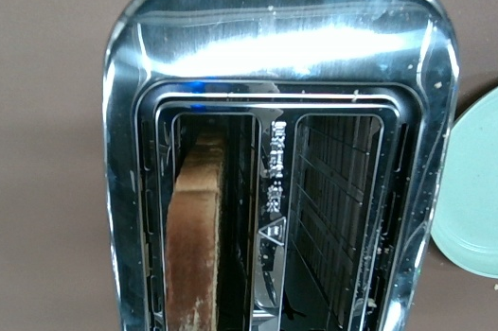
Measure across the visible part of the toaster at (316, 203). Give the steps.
True size ≈ 14.9 cm
Endpoints: (107, 203), (435, 203)
Size in pixels = 435 − 107 = 328 px
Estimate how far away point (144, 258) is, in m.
0.17
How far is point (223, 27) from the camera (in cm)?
14.0
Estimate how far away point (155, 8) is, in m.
0.14
